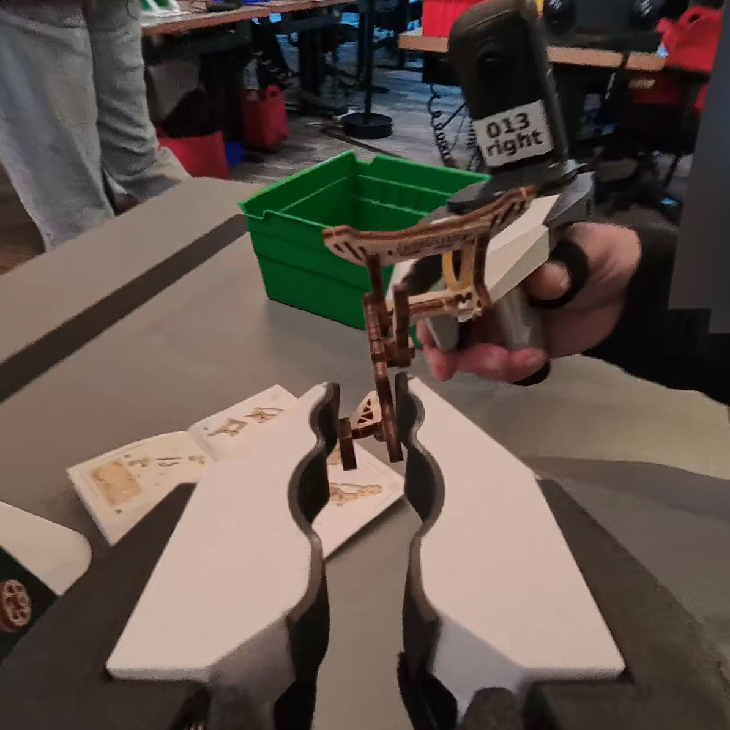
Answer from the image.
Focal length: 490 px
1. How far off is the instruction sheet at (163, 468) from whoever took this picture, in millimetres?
About 343 mm.
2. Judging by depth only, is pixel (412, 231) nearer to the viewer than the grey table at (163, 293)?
Yes.
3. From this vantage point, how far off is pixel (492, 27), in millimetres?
About 270 mm.
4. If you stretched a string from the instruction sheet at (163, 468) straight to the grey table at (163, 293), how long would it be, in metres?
About 0.277 m.
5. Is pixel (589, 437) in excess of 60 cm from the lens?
No.
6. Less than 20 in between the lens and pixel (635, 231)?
Yes.
